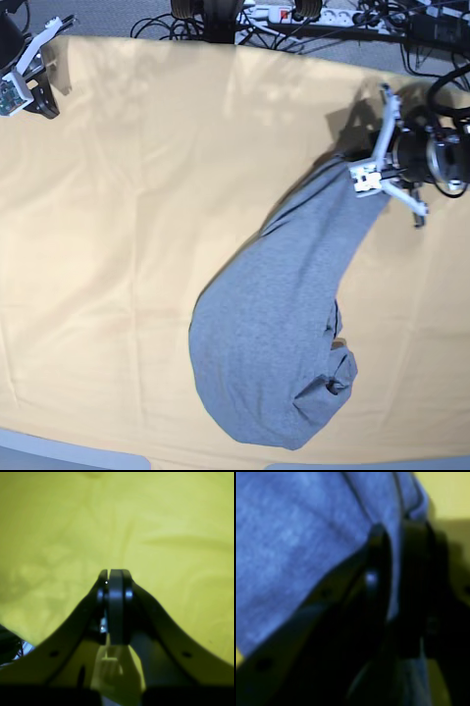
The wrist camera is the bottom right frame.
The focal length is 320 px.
What's the depth of pixel [370, 501] in this frame? Answer in a sentence.
=> I'd estimate 12.4 centimeters.
Is pixel [380, 490] more than 21 centimeters from where the picture was taken? Answer yes or no.
=> No
Camera distance of pixel [415, 500]? Tell me briefly.
=> Approximately 13.1 centimeters.
Would you say pixel [320, 518] lies more than 8 centimeters from where the camera is? Answer yes or no.
=> Yes
